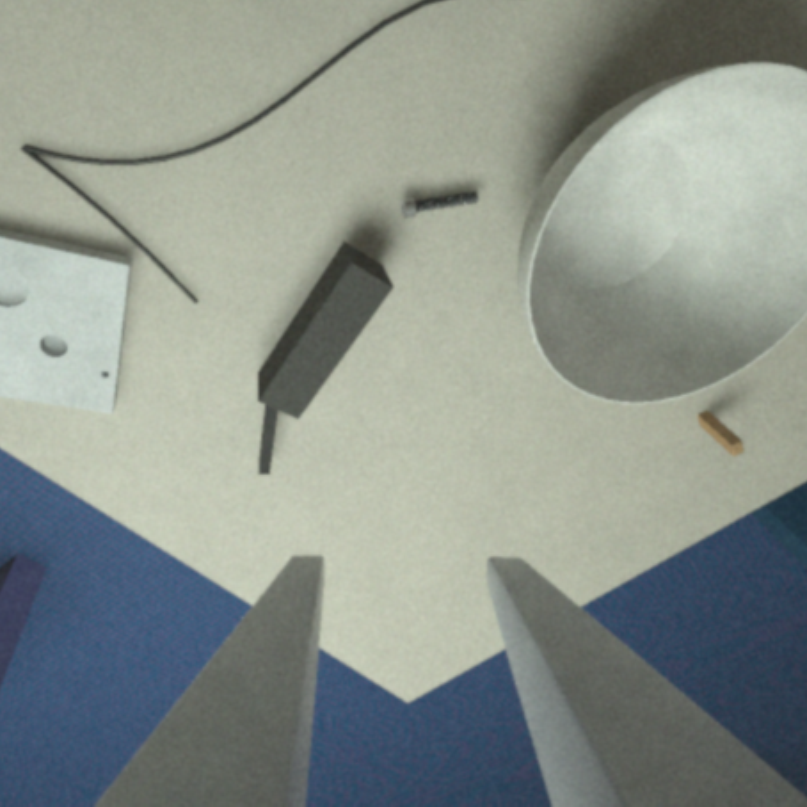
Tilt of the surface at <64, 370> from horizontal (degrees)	0°
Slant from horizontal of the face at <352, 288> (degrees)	0°
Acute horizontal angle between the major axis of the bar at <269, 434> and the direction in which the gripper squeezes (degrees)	80°
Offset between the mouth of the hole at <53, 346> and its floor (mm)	10 millimetres
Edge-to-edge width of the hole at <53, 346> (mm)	20 millimetres
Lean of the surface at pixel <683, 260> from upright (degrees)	41°
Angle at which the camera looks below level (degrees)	53°
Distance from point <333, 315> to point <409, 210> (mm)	100 millimetres
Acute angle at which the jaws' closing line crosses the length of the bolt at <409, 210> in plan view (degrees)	6°
